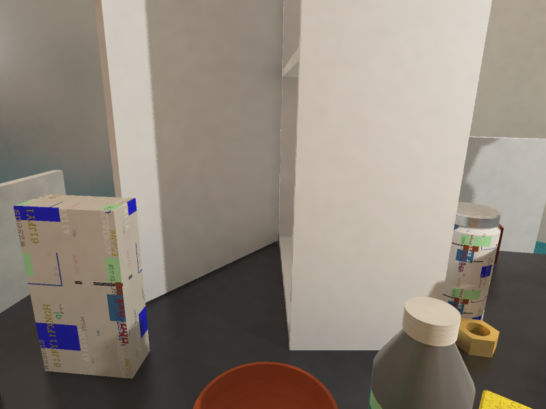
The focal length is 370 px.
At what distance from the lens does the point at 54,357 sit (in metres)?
0.351

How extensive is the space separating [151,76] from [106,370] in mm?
314

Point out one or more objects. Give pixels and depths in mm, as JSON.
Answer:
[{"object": "jar", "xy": [471, 259], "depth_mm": 408}, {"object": "box", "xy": [85, 283], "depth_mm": 324}, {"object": "nut", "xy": [476, 341], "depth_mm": 385}]

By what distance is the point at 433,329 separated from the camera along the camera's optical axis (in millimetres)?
198

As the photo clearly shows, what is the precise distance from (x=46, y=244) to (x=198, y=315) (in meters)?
0.200

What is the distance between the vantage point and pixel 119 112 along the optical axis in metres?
0.398

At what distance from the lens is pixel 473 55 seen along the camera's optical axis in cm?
31.3

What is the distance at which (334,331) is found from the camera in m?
0.388

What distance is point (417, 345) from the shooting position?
0.206 meters

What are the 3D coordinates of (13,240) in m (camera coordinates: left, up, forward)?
(0.479, -0.068, 0.677)

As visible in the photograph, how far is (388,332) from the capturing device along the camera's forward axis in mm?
390

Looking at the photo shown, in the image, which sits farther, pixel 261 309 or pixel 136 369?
pixel 261 309

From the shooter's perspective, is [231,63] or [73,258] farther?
[231,63]

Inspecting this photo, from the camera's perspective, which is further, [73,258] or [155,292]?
[155,292]

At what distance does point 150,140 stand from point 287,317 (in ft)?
0.872

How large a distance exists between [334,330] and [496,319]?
8.79 inches

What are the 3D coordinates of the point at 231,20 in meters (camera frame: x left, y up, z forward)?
(0.056, 0.250, 0.497)

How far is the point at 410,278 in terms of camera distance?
372mm
